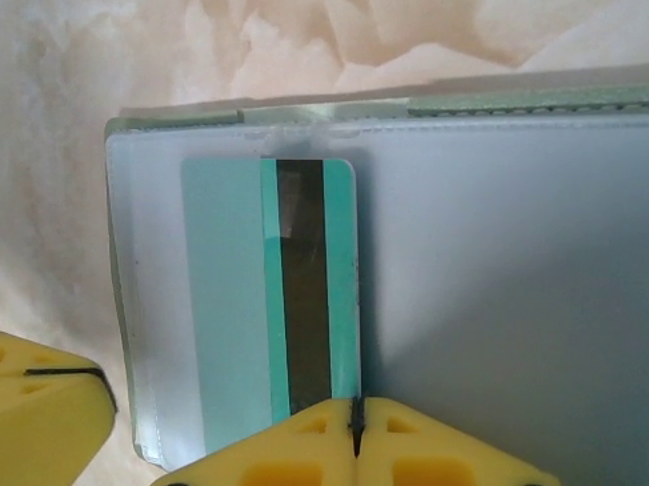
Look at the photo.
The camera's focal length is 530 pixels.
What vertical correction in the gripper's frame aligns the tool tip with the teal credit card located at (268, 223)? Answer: up by 0.028 m
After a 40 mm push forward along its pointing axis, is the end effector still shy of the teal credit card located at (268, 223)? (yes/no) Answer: no
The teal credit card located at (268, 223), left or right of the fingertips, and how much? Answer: left by 0.018 m
